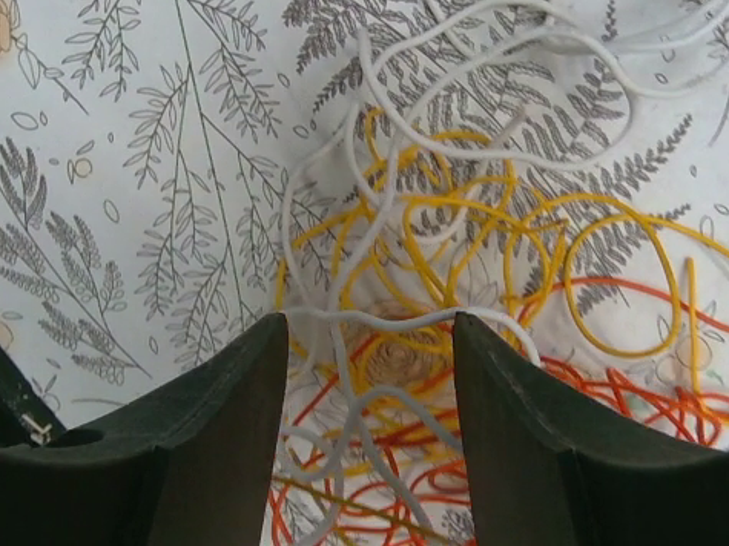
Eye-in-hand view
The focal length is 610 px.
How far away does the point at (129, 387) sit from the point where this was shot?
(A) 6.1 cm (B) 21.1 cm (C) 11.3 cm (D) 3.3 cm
(B) 21.1 cm
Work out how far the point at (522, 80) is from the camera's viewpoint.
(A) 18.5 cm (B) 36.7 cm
(A) 18.5 cm
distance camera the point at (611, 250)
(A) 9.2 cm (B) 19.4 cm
(B) 19.4 cm
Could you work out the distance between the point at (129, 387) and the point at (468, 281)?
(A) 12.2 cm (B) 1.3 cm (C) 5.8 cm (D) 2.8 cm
(A) 12.2 cm
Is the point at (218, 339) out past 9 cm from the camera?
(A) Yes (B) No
(A) Yes
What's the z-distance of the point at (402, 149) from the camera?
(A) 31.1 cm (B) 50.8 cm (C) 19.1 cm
(C) 19.1 cm
